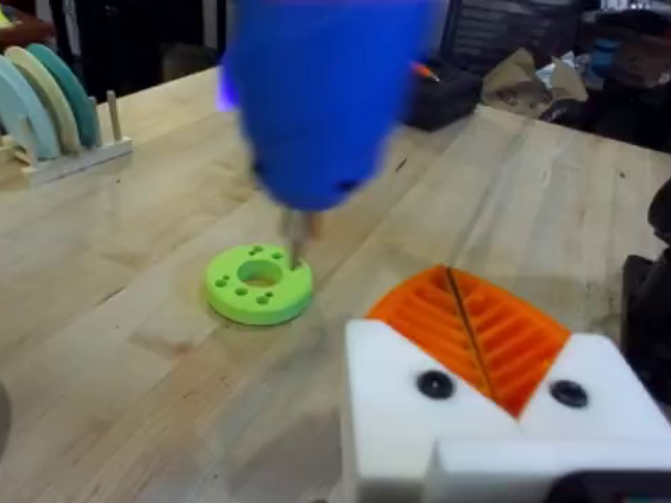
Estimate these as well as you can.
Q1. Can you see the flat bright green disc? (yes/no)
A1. Yes

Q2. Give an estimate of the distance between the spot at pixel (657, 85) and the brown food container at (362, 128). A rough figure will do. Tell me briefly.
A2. I don't see a brown food container.

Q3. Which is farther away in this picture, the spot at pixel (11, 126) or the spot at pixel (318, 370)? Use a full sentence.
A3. Measured from the camera, the farther of the spot at pixel (11, 126) and the spot at pixel (318, 370) is the spot at pixel (11, 126).

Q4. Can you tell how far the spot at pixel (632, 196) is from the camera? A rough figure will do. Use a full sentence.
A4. Looking through the camera, the spot at pixel (632, 196) is about 69cm away.

